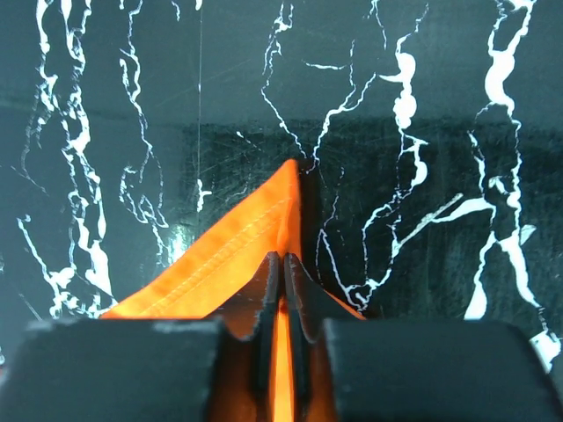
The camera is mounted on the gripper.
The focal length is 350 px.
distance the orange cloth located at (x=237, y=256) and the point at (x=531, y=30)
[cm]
Best guess: 14.7 centimeters.
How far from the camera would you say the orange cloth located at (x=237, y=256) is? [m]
It's 0.167 meters away.
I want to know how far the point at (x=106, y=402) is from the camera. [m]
It's roughly 0.030 meters from the lens.
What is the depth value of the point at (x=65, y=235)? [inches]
Maybe 8.1 inches.
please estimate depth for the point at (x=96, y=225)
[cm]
Somewhere near 19.6 centimeters.
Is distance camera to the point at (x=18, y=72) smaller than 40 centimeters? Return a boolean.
true
